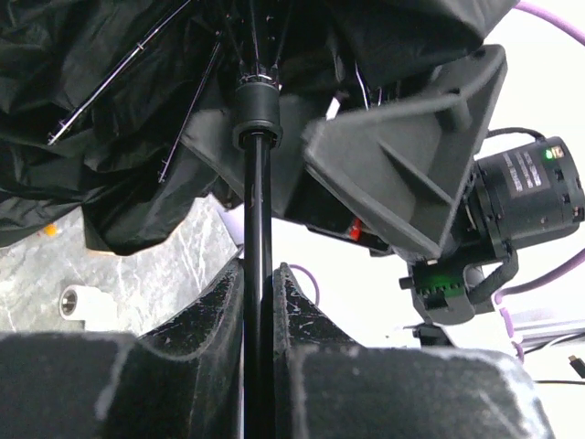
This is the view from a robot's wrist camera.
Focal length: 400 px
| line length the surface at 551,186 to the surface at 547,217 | 1.9 cm |
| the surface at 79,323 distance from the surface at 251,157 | 40.6 cm |
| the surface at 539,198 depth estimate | 23.1 cm |
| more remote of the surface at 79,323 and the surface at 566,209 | The surface at 79,323 |
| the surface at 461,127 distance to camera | 17.2 cm |
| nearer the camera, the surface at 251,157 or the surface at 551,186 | The surface at 251,157 |
